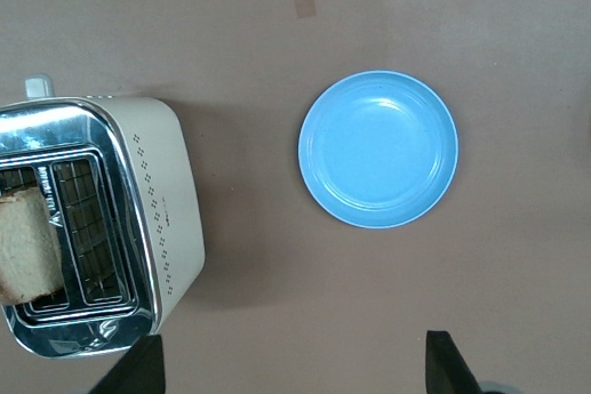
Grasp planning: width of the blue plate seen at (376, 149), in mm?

Approx. 201mm.

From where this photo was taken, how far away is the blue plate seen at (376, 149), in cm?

Approx. 56.7cm.

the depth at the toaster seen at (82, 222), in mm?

Approx. 419mm.

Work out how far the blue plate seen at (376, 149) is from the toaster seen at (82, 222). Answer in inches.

Approx. 13.4in.

